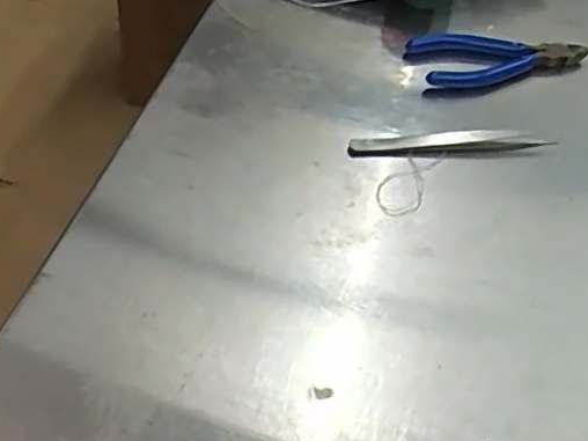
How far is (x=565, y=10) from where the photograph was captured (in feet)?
2.01

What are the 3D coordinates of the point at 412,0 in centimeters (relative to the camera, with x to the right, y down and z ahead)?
(8.6, -16.0, 50.6)

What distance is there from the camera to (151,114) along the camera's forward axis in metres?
0.41

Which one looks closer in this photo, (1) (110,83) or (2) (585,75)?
(2) (585,75)

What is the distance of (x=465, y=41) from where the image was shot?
47.6 cm

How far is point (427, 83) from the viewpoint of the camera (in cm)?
46.0

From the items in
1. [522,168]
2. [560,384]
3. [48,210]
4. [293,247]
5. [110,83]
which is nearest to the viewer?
[560,384]

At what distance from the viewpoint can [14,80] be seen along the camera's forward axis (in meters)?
1.64

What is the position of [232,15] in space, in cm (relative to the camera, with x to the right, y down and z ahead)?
(-4.4, -14.7, 50.0)

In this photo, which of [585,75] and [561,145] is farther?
[585,75]

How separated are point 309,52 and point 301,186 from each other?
133 millimetres

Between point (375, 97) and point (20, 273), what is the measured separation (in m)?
0.89

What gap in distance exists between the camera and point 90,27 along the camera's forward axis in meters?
1.53

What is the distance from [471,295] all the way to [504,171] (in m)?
0.10

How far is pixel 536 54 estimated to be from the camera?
18.79 inches

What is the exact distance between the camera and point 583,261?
14.05 inches

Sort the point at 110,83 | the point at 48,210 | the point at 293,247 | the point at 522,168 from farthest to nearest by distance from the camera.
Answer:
the point at 110,83 → the point at 48,210 → the point at 522,168 → the point at 293,247

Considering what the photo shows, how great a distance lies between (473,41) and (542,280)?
19.8 cm

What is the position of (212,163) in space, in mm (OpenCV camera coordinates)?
(-46, -32, 399)

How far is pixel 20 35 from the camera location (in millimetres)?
1644

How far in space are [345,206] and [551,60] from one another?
0.676ft

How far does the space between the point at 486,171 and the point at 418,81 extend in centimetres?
8.8

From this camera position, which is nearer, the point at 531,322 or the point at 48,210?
the point at 531,322
